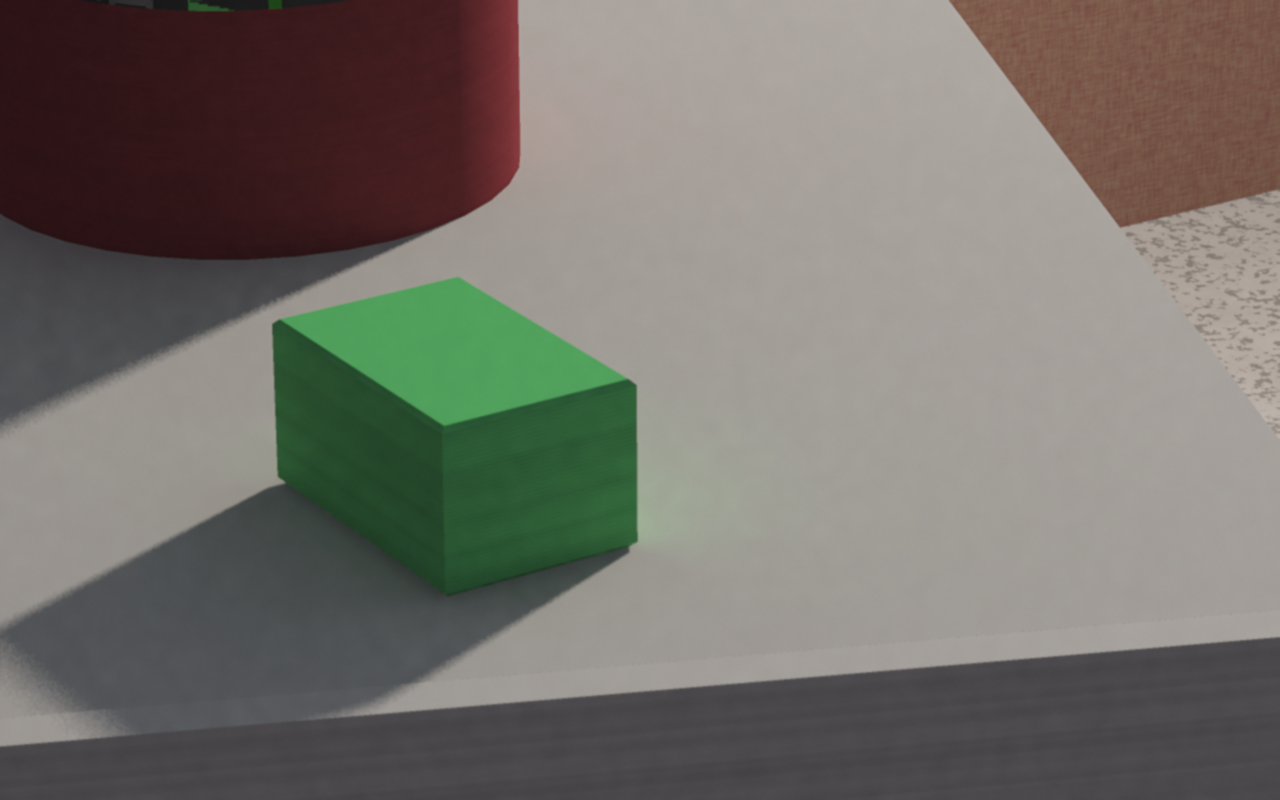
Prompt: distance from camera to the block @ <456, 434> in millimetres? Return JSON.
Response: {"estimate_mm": 635}

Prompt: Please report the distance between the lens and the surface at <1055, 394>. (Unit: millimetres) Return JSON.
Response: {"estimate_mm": 705}

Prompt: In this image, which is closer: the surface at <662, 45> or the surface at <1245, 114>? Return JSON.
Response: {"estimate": "surface at <662, 45>"}

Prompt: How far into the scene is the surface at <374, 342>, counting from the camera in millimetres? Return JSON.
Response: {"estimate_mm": 660}

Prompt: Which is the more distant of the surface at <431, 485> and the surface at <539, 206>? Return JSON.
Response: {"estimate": "surface at <539, 206>"}

